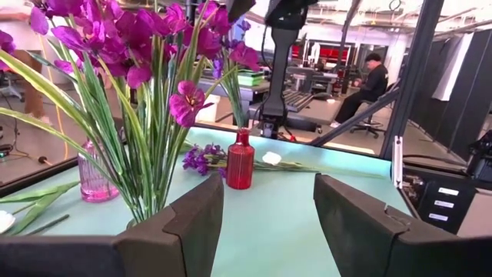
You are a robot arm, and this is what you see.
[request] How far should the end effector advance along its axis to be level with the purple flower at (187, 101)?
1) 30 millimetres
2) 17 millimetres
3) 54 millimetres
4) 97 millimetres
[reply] 4)
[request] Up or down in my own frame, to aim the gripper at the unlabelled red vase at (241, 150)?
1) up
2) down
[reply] 2)
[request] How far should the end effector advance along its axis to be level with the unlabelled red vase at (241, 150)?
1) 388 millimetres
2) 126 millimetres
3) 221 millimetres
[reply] 1)
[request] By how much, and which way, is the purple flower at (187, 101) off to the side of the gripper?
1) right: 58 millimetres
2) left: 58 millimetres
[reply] 2)
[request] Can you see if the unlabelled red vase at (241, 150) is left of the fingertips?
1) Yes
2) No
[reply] 1)
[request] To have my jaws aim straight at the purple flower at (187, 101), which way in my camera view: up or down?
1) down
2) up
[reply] 2)
